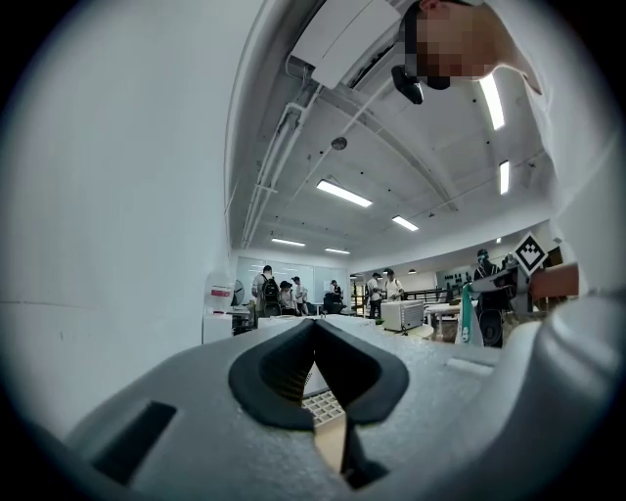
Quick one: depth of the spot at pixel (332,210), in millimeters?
4659 mm
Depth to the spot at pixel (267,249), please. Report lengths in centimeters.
543.2 cm
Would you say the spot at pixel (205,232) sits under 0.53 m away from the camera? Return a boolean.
false
